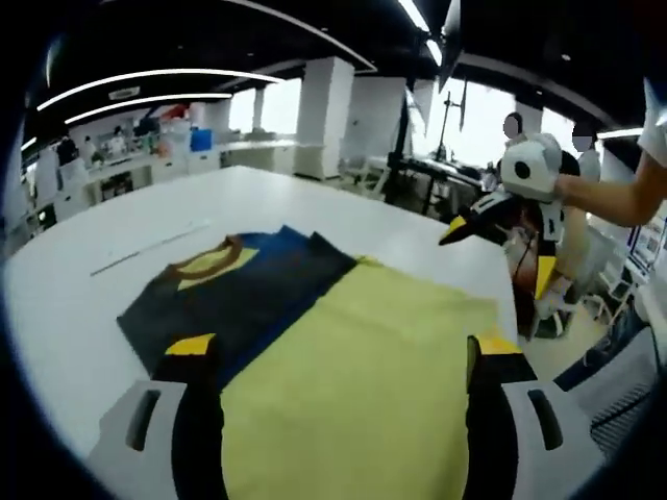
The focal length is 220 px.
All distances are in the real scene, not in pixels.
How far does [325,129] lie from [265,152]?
5.250 ft

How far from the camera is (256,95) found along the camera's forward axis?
4727mm

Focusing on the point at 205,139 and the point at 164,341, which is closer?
the point at 164,341

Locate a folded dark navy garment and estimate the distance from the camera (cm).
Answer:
(235,297), 23.2 cm

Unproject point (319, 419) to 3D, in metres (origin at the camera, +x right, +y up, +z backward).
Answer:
(-0.018, -0.136, -0.133)

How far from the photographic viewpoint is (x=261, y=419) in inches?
4.84

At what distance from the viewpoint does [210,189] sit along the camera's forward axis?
61.5 cm

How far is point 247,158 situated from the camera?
2.827m

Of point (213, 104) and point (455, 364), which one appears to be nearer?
point (455, 364)

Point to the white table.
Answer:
(94, 344)

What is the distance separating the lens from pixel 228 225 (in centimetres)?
40.4

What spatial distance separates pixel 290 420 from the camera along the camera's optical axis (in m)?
0.127

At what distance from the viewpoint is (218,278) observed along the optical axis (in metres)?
0.255

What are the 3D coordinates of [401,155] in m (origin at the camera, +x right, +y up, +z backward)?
(0.221, 0.336, -0.760)

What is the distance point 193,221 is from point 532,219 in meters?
0.609

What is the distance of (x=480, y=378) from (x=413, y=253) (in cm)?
34.2

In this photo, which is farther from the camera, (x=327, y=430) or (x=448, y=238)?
(x=448, y=238)

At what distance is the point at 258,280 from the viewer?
266mm

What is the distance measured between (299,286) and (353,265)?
0.098 m

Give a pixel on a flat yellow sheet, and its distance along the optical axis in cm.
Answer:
[354, 385], 16.5 cm
